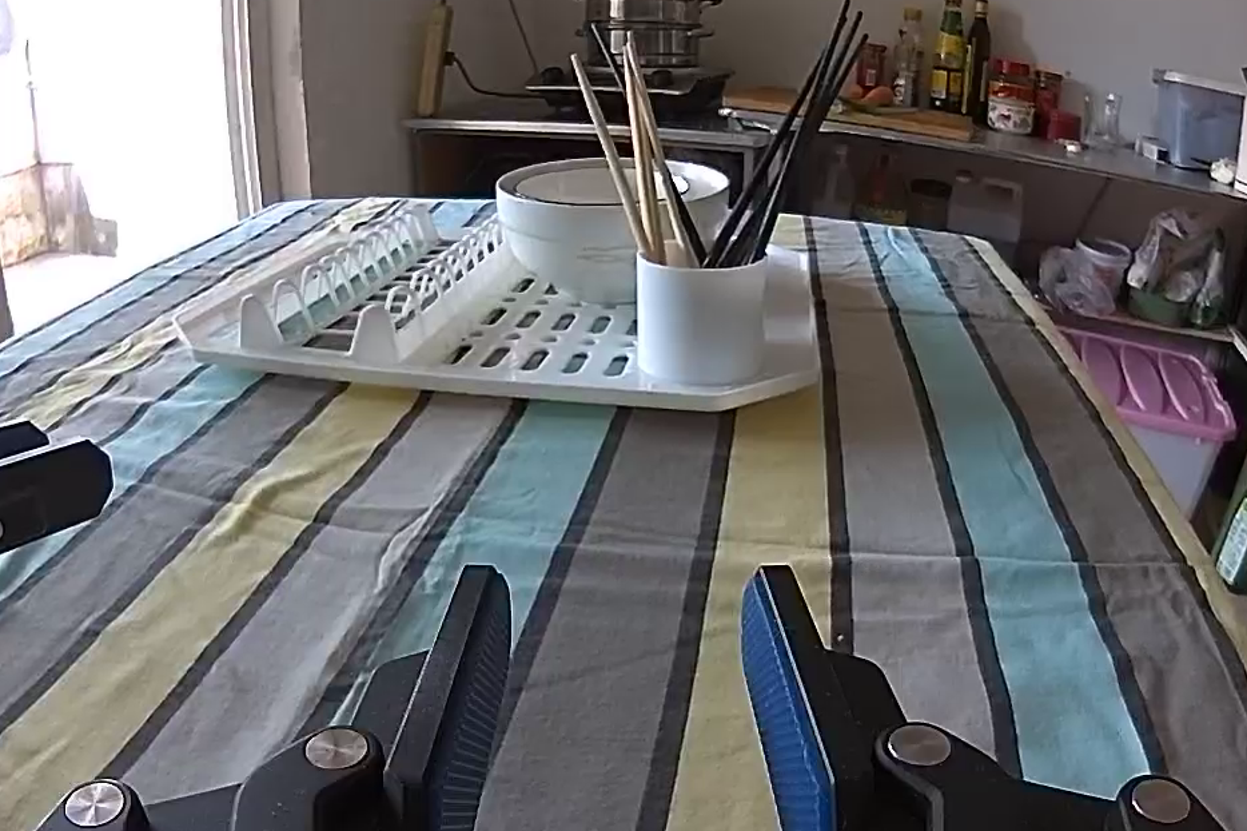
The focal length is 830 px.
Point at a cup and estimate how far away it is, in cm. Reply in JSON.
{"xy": [702, 317], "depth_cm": 39.7}
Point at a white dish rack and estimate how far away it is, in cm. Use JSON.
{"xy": [458, 311], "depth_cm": 51.8}
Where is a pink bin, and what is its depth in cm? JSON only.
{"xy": [1170, 401], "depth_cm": 124.9}
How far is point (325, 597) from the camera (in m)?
0.275
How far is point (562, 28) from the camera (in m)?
1.859
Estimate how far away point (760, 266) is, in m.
0.400
